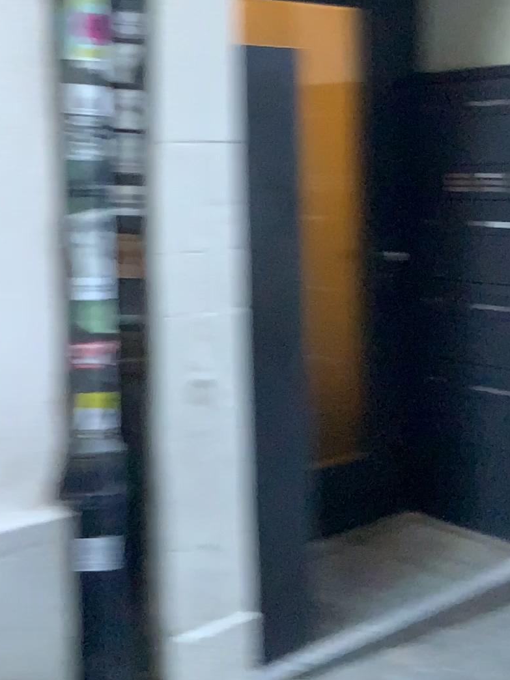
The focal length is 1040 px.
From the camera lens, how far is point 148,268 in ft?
8.45

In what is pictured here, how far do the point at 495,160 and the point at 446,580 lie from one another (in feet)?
4.93

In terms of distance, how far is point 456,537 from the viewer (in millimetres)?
3926

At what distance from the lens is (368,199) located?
3.85 meters

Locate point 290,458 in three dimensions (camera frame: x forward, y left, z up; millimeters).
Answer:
(2888, -95, -319)

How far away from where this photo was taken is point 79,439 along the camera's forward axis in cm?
256

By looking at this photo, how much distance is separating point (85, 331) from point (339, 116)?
986 millimetres

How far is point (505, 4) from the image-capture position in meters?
3.75

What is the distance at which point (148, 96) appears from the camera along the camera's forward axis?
8.21 feet

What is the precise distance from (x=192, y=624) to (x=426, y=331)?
4.76 ft

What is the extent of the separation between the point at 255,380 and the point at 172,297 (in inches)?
12.7

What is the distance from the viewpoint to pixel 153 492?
8.42ft

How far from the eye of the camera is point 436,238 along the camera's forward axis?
146 inches

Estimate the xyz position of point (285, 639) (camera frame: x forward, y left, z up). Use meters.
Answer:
(2.97, -0.08, -0.82)

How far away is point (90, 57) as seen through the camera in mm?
2447

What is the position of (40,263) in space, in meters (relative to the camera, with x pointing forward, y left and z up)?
(2.36, 0.49, 0.17)
